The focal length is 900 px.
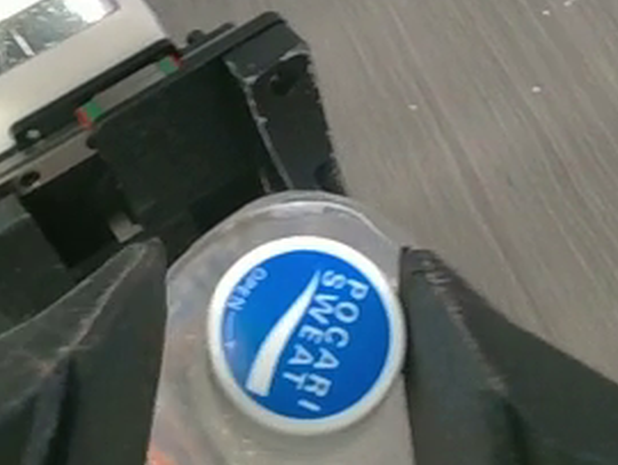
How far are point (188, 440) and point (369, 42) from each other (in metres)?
0.438

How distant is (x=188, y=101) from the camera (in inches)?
9.29

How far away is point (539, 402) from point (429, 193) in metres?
0.438

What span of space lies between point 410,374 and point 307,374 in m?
0.015

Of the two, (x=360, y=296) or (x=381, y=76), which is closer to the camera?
(x=360, y=296)

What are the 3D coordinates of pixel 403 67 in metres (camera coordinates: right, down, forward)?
(0.059, -0.103, 0.553)

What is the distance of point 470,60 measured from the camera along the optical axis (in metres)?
0.544

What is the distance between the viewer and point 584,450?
0.066m

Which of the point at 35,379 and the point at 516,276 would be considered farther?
the point at 516,276

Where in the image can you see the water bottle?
[307, 337]

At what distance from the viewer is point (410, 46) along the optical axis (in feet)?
1.833

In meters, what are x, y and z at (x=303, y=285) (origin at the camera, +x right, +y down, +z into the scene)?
(-0.001, 0.008, 0.133)

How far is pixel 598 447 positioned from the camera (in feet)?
0.219

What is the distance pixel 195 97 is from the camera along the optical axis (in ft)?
0.774

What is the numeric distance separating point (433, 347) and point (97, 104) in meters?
0.142

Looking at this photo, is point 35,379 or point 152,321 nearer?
point 35,379

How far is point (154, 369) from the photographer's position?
0.145 m

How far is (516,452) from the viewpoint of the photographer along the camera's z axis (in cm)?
7.4
